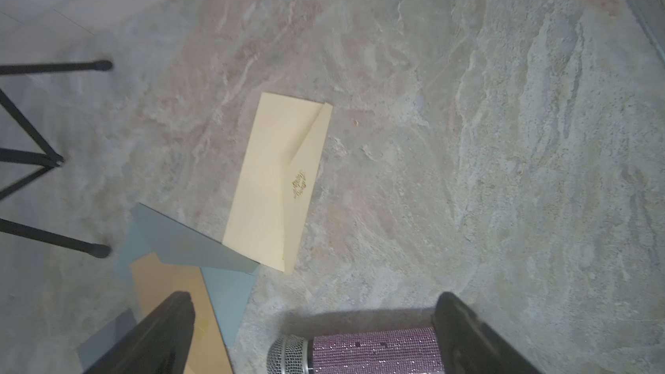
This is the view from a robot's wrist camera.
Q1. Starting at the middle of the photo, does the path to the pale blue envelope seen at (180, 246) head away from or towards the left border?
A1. towards

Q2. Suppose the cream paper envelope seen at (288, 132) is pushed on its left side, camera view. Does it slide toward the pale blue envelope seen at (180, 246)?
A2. no

